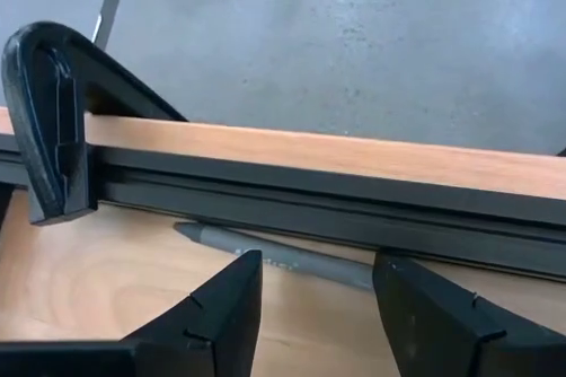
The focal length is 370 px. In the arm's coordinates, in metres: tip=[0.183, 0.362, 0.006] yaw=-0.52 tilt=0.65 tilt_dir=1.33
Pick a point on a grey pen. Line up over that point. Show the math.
Grey pen: pixel (292, 260)
Going straight down, the gripper lands at: (322, 274)
Offset right in the image ≈ -0.010 m
Offset up in the image ≈ 0.005 m
Image right, in the arm's axes = (cos(yaw), sin(yaw)) = (cos(-0.52), sin(-0.52)) = (0.868, -0.497)
Image up, in the arm's axes = (-sin(yaw), cos(yaw)) = (0.497, 0.868)
Move = offset right × image right + offset up × image up = -0.010 × (0.868, -0.497) + 0.005 × (0.497, 0.868) = (-0.006, 0.009) m
New position = tip + move = (0.183, 0.362) + (-0.006, 0.009) = (0.177, 0.371) m
Distance to move = √((-0.006)² + 0.009²) = 0.011 m
Lined up before moving (within 0.02 m)? 0.011 < 0.02, so yes
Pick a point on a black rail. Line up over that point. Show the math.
Black rail: pixel (371, 209)
Going straight down, the gripper lands at: (322, 274)
Offset right in the image ≈ 0.017 m
Offset up in the image ≈ 0.017 m
Image right, in the arm's axes = (cos(yaw), sin(yaw)) = (cos(-0.52), sin(-0.52)) = (0.868, -0.497)
Image up, in the arm's axes = (-sin(yaw), cos(yaw)) = (0.497, 0.868)
Move = offset right × image right + offset up × image up = 0.017 × (0.868, -0.497) + 0.017 × (0.497, 0.868) = (0.023, 0.006) m
New position = tip + move = (0.183, 0.362) + (0.023, 0.006) = (0.206, 0.368) m
Distance to move = √(0.023² + 0.006²) = 0.024 m
Lined up before moving (within 0.02 m)? 0.024 ≥ 0.02, so no
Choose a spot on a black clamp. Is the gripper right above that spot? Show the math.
Black clamp: pixel (50, 117)
Going straight down, the gripper lands at: (322, 274)
Offset right in the image ≈ -0.089 m
Offset up in the image ≈ 0.053 m
Image right, in the arm's axes = (cos(yaw), sin(yaw)) = (cos(-0.52), sin(-0.52)) = (0.868, -0.497)
Image up, in the arm's axes = (-sin(yaw), cos(yaw)) = (0.497, 0.868)
Move = offset right × image right + offset up × image up = -0.089 × (0.868, -0.497) + 0.053 × (0.497, 0.868) = (-0.051, 0.090) m
New position = tip + move = (0.183, 0.362) + (-0.051, 0.090) = (0.132, 0.452) m
Distance to move = √((-0.051)² + 0.090²) = 0.103 m
Lined up (within 0.02 m)? 0.103 ≥ 0.02, so no
